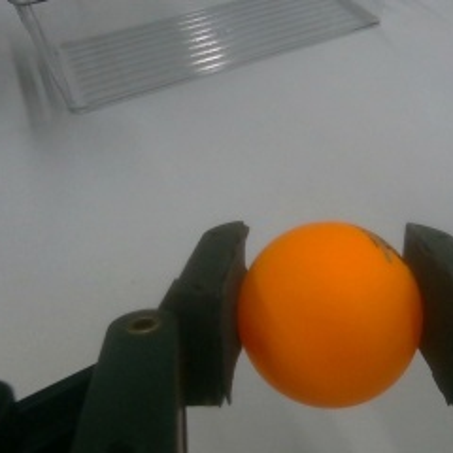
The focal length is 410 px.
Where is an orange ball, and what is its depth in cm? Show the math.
Location: (329, 308)
Edges: (330, 223), (330, 406)
Size in the image = 406 - 223 = 183 px
Actual size ~ 3.6 cm
Distance = focal length * actual size / size in the image = 410 * 3.6 / 183 = 8.1 cm
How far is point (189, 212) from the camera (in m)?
0.22
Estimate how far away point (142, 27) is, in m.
0.34
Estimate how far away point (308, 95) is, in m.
0.28
